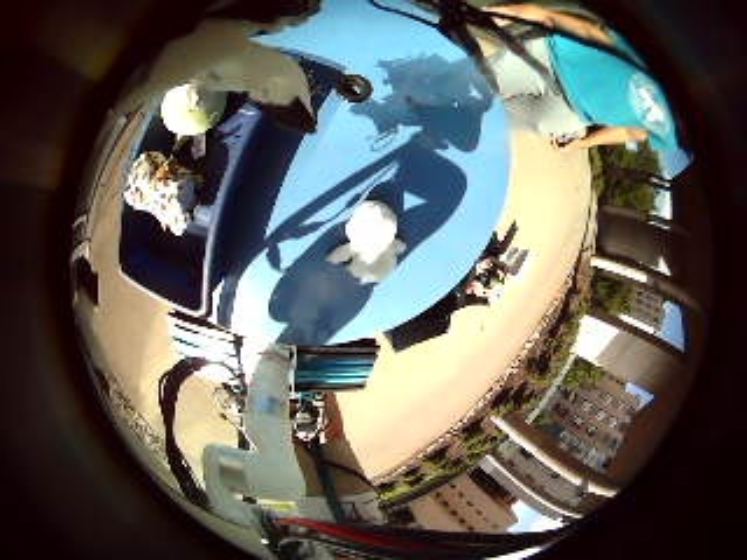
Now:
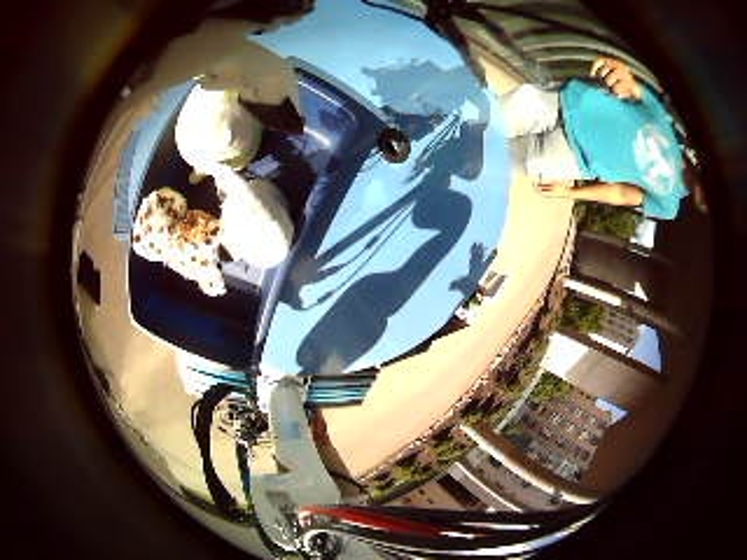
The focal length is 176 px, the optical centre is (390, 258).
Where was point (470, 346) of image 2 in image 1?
[495, 329]
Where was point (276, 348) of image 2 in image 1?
[249, 308]
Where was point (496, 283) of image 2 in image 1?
[518, 260]
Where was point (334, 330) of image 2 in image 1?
[309, 286]
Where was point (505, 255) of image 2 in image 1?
[526, 231]
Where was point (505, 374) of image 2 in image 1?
[536, 361]
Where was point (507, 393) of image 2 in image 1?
[538, 381]
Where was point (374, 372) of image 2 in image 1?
[374, 348]
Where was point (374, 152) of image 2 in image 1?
[333, 96]
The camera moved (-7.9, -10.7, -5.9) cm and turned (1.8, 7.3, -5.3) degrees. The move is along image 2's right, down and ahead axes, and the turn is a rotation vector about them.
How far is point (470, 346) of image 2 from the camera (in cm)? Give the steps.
In image 1: (495, 329)
Lens distortion: too large to triangulate
Depth ≈ 256.1 cm
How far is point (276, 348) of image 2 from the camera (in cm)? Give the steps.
In image 1: (249, 308)
Lens distortion: too large to triangulate
Depth ≈ 29.4 cm
